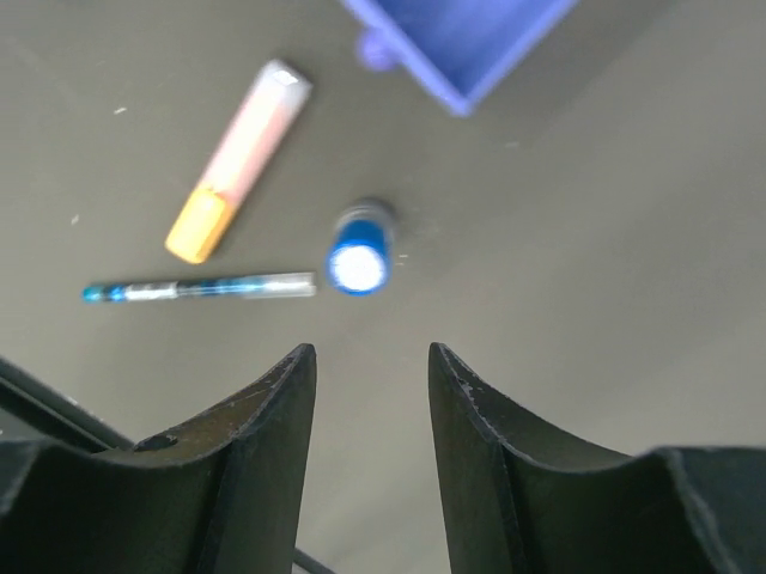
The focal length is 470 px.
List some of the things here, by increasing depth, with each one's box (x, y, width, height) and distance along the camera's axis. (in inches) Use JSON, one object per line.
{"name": "blue cylindrical bottle", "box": [327, 199, 69, 96], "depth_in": 8.1}
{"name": "blue plastic drawer", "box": [342, 0, 236, 115], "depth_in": 8.7}
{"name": "blue pen", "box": [83, 273, 233, 30], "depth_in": 10.8}

